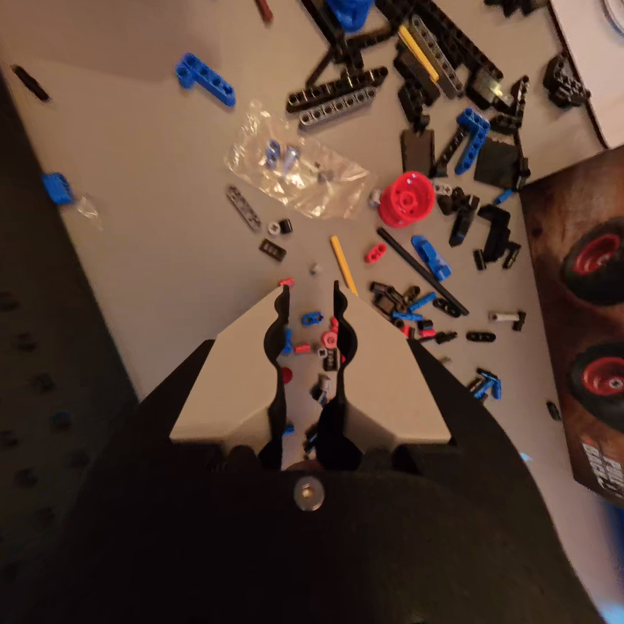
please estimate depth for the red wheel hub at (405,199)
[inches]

Looks like 6.9 in.

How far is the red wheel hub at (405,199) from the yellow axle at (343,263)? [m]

roughly 0.060 m

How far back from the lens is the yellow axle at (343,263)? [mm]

Looks like 175 mm.

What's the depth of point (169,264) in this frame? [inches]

About 6.2 in from the camera.

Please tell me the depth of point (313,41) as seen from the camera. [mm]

Maybe 167 mm.

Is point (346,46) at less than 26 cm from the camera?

Yes.

